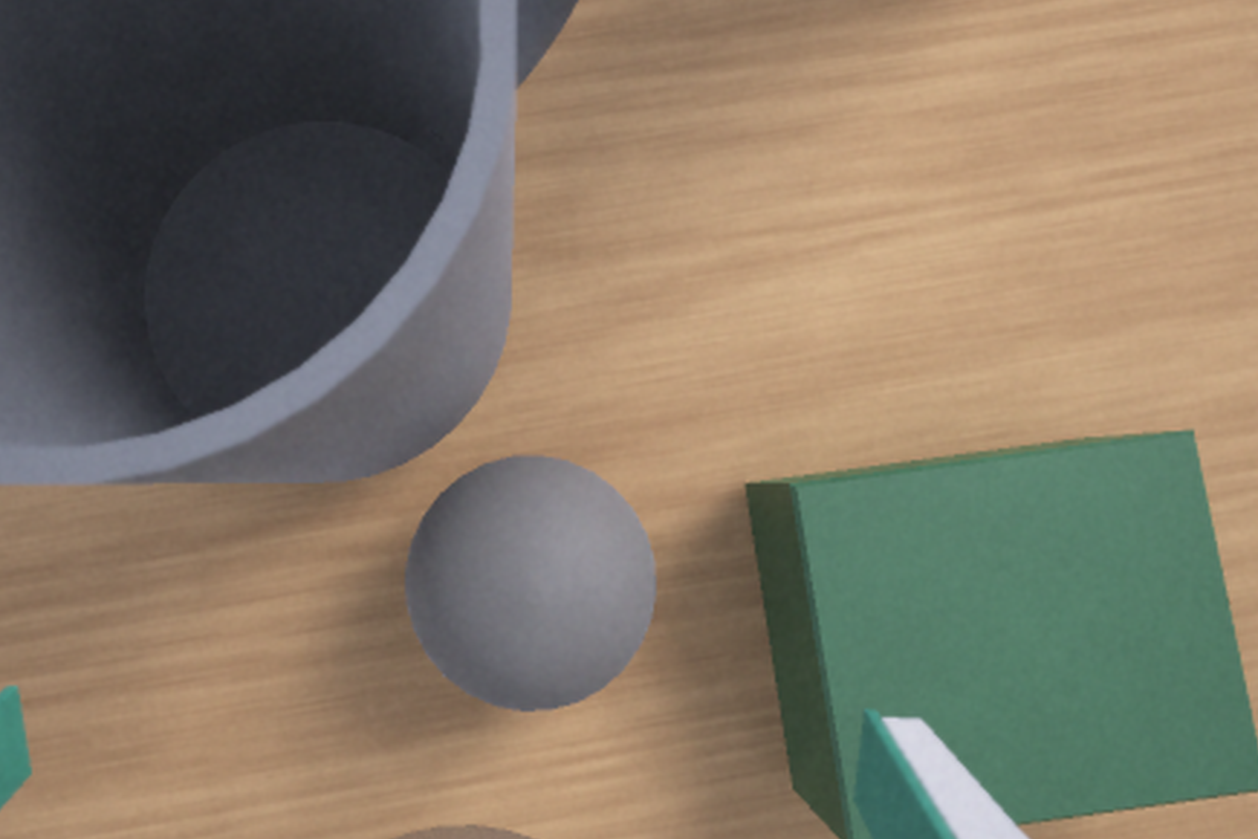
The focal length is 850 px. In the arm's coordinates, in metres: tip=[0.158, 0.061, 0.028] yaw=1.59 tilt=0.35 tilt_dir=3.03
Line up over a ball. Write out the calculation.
Ball: at (530, 582)
Where the gripper would land: (462, 636)
Gap right in the image ~ 0.010 m
Gap up in the image ~ 0.008 m
Image right, in the arm's axes = (cos(yaw), sin(yaw)) = (cos(1.59), sin(1.59)) = (-0.019, 1.000)
Image up, in the arm's axes = (-sin(yaw), cos(yaw)) = (-1.000, -0.019)
Move = gap right * image right + gap up * image up = 0.010 * (-0.019, 1.000) + 0.008 * (-1.000, -0.019) = (-0.008, 0.010) m
New position = tip + move = (0.158, 0.061) + (-0.008, 0.010) = (0.150, 0.071) m
Distance to move = sqrt((-0.008)**2 + 0.010**2) = 0.013 m
Lined up before the move (within 0.02 m)? 0.013 < 0.02, so yes
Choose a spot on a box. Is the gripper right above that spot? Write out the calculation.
Box: at (1010, 626)
Where the gripper would land: (462, 636)
Gap right in the image ~ 0.089 m
Gap up in the image ~ 0.000 m
Image right, in the arm's axes = (cos(yaw), sin(yaw)) = (cos(1.59), sin(1.59)) = (-0.019, 1.000)
Image up, in the arm's axes = (-sin(yaw), cos(yaw)) = (-1.000, -0.019)
Move = gap right * image right + gap up * image up = 0.089 * (-0.019, 1.000) + 0.000 * (-1.000, -0.019) = (-0.002, 0.089) m
New position = tip + move = (0.158, 0.061) + (-0.002, 0.089) = (0.156, 0.150) m
Distance to move = sqrt((-0.002)**2 + 0.089**2) = 0.089 m
Lined up (within 0.02 m)? 0.089 >= 0.02, so no
